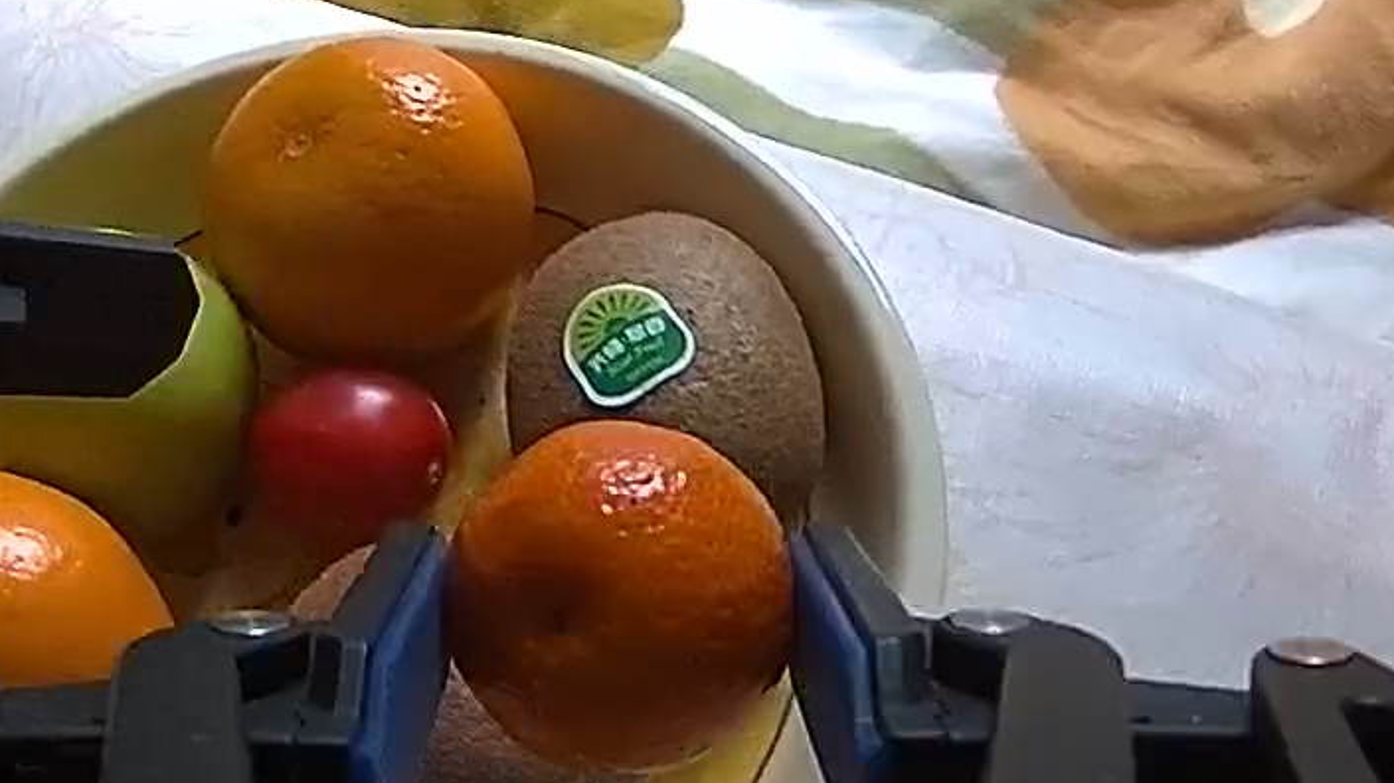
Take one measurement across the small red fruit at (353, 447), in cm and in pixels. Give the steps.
True size ≈ 3.3 cm
Endpoints: (258, 497), (436, 404)
Size in pixels = √((436 − 258)² + (497 − 404)²) = 201 px
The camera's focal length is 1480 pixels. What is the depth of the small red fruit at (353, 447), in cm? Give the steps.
Distance = focal length × true size ÷ size in pixels = 1480 × 3.3 ÷ 201 = 24.3 cm
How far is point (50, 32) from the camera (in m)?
0.35
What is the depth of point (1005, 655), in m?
0.10
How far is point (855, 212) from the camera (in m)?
0.30
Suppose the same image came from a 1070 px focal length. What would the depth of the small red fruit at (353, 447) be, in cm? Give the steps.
Distance = focal length × true size ÷ size in pixels = 1070 × 3.3 ÷ 201 = 17.6 cm
